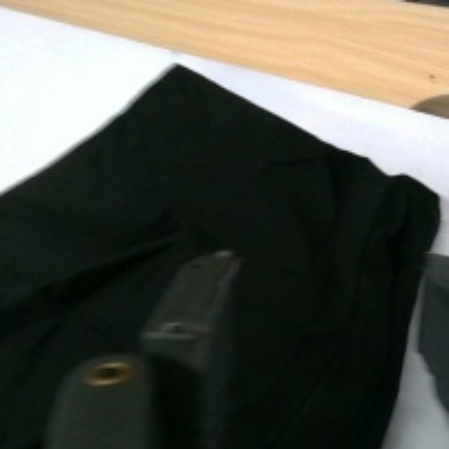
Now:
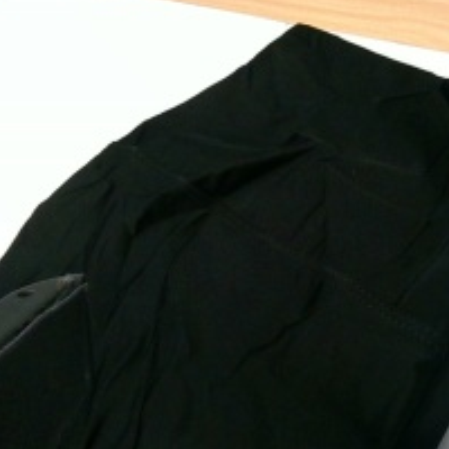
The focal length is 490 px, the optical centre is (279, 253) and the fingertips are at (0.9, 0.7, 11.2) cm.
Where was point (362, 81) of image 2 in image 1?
[245, 140]
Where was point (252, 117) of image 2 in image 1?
[116, 195]
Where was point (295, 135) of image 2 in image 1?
[164, 216]
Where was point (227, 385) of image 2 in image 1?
out of view
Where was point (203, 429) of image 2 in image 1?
out of view
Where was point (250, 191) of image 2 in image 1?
[107, 297]
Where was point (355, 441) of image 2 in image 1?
out of view
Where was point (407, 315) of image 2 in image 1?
out of view
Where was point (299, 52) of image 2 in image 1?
[177, 102]
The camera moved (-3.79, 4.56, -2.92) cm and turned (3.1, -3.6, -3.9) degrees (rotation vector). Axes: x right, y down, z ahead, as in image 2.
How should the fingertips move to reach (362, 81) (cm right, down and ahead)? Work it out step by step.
In image 1: (245, 140)
Lens distortion: small
With the camera's turn undone = (245, 140) rotated by (-3.1, 3.6, 3.9) degrees = (283, 167)
Disparity in y = 167 - 81 = 86 px
Pixels from centre = 167 - 253 = -86 px
Depth = (focal length * move down - pixels from centre * move ahead) / disparity = (490 * 4.56 - (-86) * (-2.92)) / 86 = (2234.4 - 251.12) / 86 = 1983.28 / 86 = 23.1 cm
Right of the camera = (x - centre x) * depth / focal length = (362 - 279) * 23.1 / 490 = 3.9 cm
Down from the camera = (y - centre y) * depth / focal length = (81 - 253) * 23.1 / 490 = -8.1 cm
Offset = (right, down, depth) - fingertips = (3.9, -8.1, 23.1) - (0.9, 0.7, 11.2) = (3.0, -8.8, 11.9) cm
Would closing now pinch that exact spot? no
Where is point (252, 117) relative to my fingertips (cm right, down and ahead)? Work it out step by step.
In image 1: (116, 195)
Lens distortion: small
With the camera's turn undone = (116, 195) rotated by (-3.1, 3.6, 3.9) degrees = (154, 213)
Disparity in x = 154 - 252 = -98 px
Pixels from centre = 154 - 279 = -125 px
Depth = (focal length * move right - pixels from centre * move ahead) / disparity = (490 * (-3.79) - (-125) * (-2.92)) / (-98) = (-1857.1 - 365) / (-98) = -2222.1 / (-98) = 22.7 cm
Right of the camera = (x - centre x) * depth / focal length = (252 - 279) * 22.7 / 490 = -1.3 cm
Down from the camera = (y - centre y) * depth / focal length = (117 - 253) * 22.7 / 490 = -6.3 cm
Offset = (right, down, depth) - fingertips = (-1.3, -6.3, 22.7) - (0.9, 0.7, 11.2) = (-2.2, -7.0, 11.5) cm
Would closing now pinch that exact spot? no
